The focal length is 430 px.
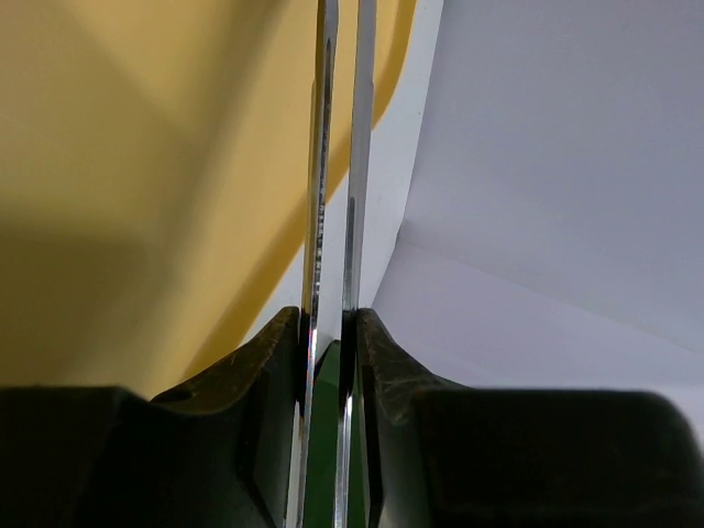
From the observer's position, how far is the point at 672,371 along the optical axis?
1.04 meters

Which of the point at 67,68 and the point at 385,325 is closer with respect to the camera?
the point at 67,68

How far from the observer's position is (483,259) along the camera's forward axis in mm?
1054

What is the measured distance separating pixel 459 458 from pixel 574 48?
50.3cm

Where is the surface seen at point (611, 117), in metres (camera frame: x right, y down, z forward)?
(0.301, -0.170, 0.481)

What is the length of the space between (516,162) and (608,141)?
137mm

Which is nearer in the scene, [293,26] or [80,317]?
[80,317]

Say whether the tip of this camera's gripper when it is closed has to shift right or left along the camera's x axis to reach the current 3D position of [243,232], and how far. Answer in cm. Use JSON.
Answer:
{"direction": "left", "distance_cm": 3.6}

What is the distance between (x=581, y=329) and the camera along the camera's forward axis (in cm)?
108.2

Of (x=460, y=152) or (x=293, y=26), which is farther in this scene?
(x=460, y=152)

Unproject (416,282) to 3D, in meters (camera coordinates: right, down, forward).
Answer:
(0.192, 0.037, 1.142)

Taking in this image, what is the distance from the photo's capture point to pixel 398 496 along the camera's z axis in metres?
0.06

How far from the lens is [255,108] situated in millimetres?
150

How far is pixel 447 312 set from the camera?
1.12 m

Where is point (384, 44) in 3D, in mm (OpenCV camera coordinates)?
(25, -135, 260)

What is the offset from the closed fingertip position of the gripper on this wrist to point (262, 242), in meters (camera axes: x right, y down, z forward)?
(-0.033, -0.029, 0.054)

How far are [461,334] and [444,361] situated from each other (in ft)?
0.26

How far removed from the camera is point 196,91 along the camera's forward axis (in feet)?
0.38

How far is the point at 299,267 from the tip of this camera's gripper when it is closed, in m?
0.15

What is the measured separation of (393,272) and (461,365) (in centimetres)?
29.4

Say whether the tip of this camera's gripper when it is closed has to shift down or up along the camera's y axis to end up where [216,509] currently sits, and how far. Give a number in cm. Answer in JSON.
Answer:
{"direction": "down", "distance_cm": 2.0}

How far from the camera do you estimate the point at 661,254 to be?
700mm

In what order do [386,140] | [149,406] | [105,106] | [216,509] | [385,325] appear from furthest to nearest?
1. [385,325]
2. [386,140]
3. [105,106]
4. [216,509]
5. [149,406]

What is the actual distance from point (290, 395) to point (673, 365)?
49.09 inches

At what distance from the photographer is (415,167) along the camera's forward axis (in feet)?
2.55

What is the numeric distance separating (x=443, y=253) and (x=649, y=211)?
55.8 cm

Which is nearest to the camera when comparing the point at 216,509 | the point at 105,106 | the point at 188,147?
the point at 216,509
